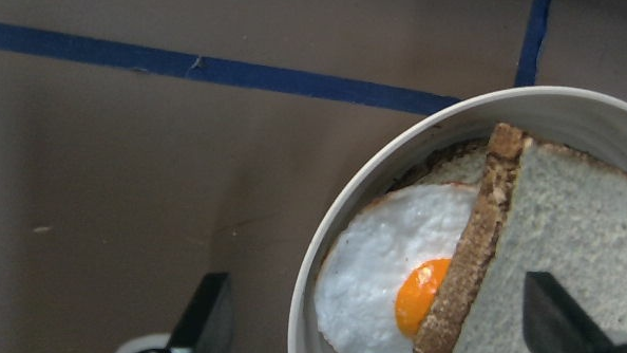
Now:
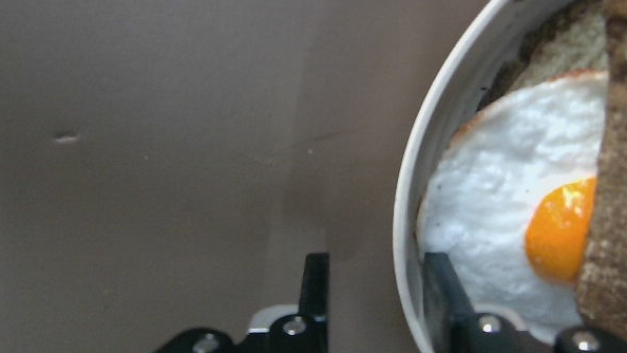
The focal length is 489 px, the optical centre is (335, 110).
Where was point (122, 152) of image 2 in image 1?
[85, 238]
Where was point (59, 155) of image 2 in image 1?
[35, 241]
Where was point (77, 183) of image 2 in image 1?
[48, 262]
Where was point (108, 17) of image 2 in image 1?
[77, 137]
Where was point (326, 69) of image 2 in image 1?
[245, 171]
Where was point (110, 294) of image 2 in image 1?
[72, 350]
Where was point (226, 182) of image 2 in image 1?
[167, 259]
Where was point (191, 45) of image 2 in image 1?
[141, 156]
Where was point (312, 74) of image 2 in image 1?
[235, 175]
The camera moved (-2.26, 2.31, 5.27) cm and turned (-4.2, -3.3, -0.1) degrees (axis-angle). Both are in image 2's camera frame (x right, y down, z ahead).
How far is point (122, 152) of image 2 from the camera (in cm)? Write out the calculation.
Same point in image 1: (85, 238)
Lens distortion: small
Without the rotation = (85, 238) rotated by (4.2, 3.3, 0.1) degrees = (123, 197)
Parallax in y = 197 - 152 = 45 px
Pixels from centre = 197 - 110 = 87 px
Depth = (focal length * move down - pixels from centre * move ahead) / parallax = (489 * 2.31 - 87 * 5.27) / 45 = (1129.59 - 458.49) / 45 = 671.1 / 45 = 14.9 cm
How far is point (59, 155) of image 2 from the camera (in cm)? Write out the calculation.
Same point in image 1: (35, 241)
Lens distortion: small
Without the rotation = (35, 241) rotated by (4.2, 3.3, 0.1) degrees = (77, 199)
Parallax in y = 199 - 155 = 44 px
Pixels from centre = 199 - 110 = 89 px
Depth = (focal length * move down - pixels from centre * move ahead) / parallax = (489 * 2.31 - 89 * 5.27) / 44 = (1129.59 - 469.03) / 44 = 660.56 / 44 = 15.0 cm
